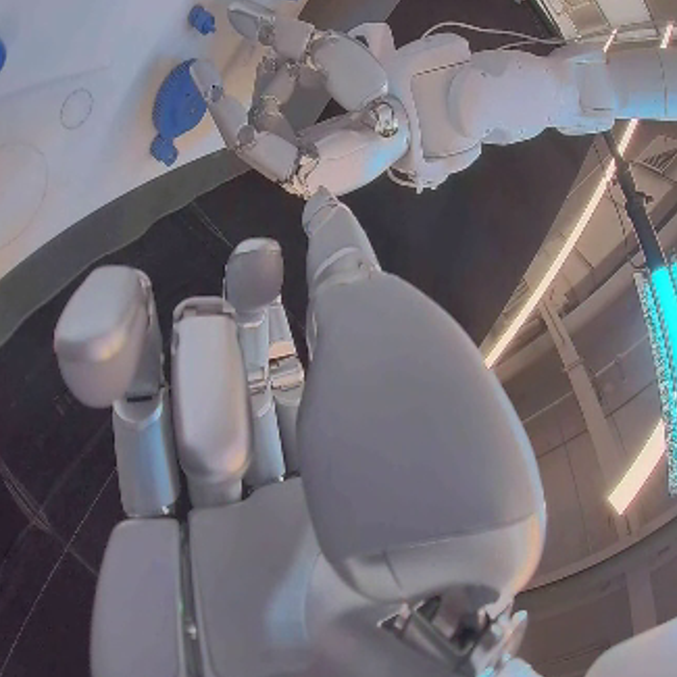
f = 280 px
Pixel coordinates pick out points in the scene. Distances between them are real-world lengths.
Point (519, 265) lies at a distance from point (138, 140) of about 1.321m.
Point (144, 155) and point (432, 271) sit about 1.048m from each other.
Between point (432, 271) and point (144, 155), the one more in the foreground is point (144, 155).
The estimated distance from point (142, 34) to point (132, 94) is 0.041m.
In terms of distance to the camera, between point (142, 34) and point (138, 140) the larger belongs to point (138, 140).
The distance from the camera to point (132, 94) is 0.140m.
